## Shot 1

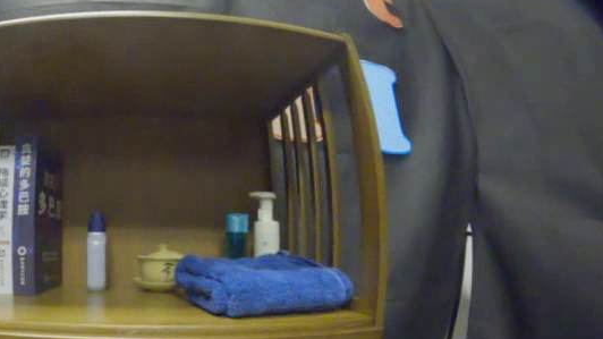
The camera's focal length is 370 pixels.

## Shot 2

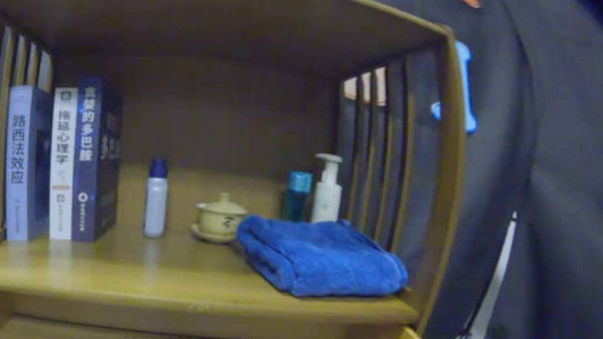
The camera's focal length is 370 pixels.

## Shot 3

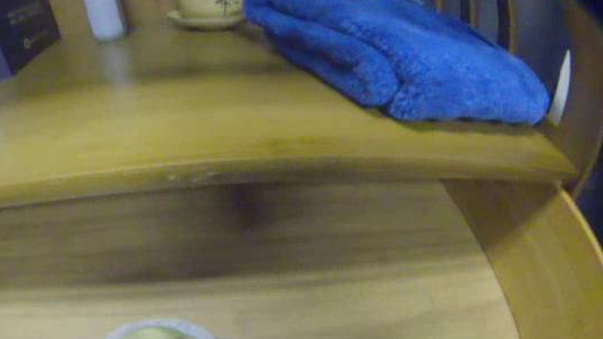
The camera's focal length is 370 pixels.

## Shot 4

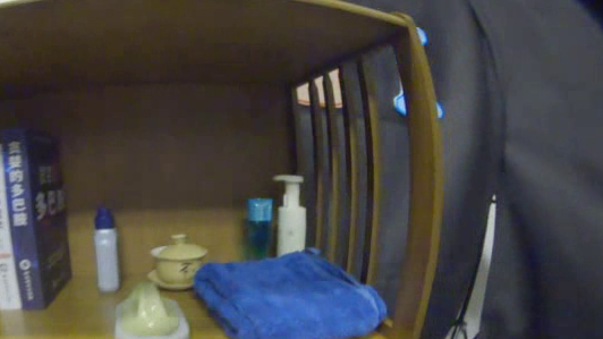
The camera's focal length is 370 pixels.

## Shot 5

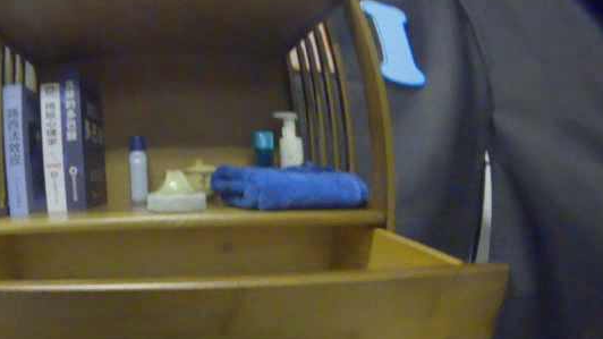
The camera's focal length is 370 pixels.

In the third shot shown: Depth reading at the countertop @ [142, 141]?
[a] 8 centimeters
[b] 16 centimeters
[b]
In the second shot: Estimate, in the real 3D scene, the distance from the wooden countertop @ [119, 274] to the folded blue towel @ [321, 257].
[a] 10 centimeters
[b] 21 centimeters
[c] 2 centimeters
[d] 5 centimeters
[b]
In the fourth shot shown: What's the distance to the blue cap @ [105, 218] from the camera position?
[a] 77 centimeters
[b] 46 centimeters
[b]
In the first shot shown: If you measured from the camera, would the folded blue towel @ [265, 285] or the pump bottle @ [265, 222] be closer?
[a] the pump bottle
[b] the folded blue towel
[b]
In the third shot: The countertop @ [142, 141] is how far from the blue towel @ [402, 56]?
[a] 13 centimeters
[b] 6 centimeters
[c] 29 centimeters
[a]
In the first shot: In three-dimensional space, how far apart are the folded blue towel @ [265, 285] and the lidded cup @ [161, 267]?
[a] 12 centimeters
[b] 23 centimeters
[b]
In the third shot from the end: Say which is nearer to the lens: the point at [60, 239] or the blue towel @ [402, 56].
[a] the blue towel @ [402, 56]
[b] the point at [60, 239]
[a]
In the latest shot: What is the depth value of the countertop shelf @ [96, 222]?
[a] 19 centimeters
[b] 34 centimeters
[b]
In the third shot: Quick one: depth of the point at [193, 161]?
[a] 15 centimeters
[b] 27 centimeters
[a]
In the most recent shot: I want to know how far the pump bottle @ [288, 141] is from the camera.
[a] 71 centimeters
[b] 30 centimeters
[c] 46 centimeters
[a]
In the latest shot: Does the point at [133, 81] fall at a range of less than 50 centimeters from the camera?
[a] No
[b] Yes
[a]
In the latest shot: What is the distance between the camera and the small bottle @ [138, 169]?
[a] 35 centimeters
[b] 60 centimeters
[b]
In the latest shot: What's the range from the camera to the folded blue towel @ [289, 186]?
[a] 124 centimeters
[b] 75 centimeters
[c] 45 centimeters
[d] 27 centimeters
[c]
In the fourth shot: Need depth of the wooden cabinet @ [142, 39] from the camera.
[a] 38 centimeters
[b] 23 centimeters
[a]
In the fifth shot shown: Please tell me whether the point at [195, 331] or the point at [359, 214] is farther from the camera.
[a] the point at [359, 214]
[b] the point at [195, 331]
[a]
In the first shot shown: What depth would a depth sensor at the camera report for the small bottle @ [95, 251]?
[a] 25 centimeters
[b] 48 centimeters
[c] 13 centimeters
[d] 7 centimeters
[b]
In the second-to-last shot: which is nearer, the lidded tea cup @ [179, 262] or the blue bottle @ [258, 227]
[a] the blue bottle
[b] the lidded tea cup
[b]
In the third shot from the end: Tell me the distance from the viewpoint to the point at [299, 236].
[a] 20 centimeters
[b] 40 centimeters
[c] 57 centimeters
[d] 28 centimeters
[d]
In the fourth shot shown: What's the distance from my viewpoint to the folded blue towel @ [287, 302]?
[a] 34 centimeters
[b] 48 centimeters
[a]
